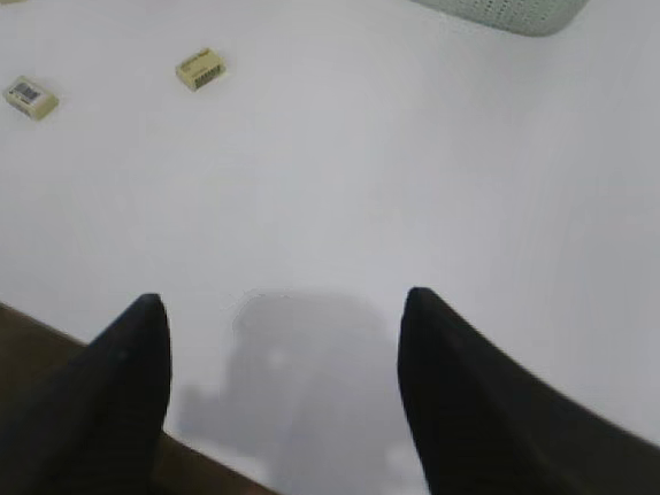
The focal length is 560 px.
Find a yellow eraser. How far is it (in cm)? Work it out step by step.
Pixel: (204, 67)
Opposite edges: (182, 80), (220, 56)
Apparent span = √((220 − 182)² + (80 − 56)²) = 45 px
Real span ≈ 3.5 cm
Distance from the camera = focal length × real span ÷ apparent span = 560 × 3.5 ÷ 45 = 43.6 cm
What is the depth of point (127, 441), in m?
0.091
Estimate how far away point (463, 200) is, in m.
0.383
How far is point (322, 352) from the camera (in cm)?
33.1
